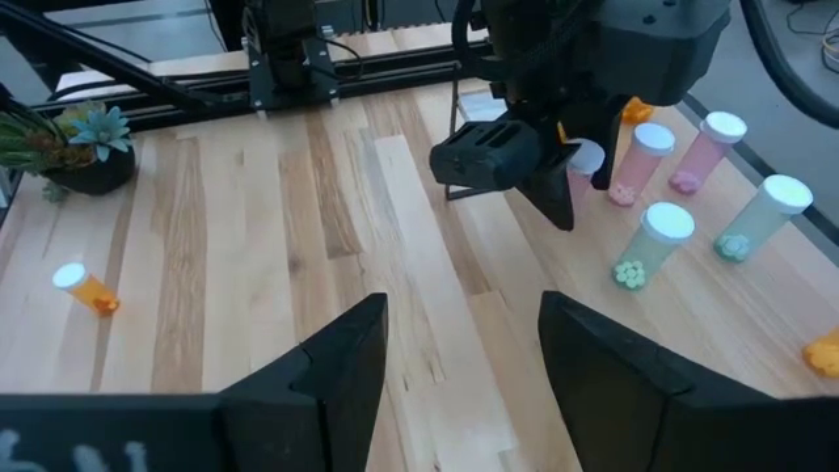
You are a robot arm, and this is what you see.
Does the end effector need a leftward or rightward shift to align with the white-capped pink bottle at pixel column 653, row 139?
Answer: right
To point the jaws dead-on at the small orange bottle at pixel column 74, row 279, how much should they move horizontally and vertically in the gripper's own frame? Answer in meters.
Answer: left by 0.331, down by 0.114
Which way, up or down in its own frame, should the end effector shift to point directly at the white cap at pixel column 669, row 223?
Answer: down
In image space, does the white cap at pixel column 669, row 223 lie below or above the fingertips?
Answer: above
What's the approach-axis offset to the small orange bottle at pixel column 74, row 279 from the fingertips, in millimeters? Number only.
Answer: 248
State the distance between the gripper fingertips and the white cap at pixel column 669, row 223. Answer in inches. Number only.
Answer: 7.2
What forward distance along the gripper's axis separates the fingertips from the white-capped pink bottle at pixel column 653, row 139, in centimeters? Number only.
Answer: 19.2
